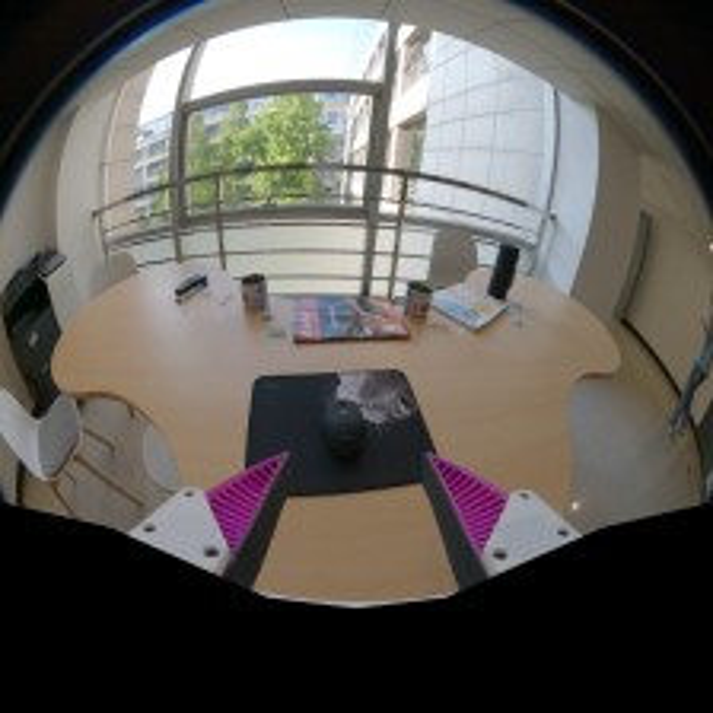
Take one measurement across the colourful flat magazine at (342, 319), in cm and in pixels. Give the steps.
Actual span ≈ 27.7 cm
Opposite edges: (294, 319), (402, 319)
Span in the image = 402 - 294 = 108 px
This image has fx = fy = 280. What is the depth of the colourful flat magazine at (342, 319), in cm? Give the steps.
Distance from the camera = focal length · actual span / span in the image = 280 · 27.7 / 108 = 71.8 cm
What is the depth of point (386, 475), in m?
0.38
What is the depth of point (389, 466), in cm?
39.3
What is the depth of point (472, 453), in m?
0.42
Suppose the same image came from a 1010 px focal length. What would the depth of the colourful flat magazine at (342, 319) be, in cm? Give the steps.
Distance from the camera = focal length · actual span / span in the image = 1010 · 27.7 / 108 = 259.0 cm
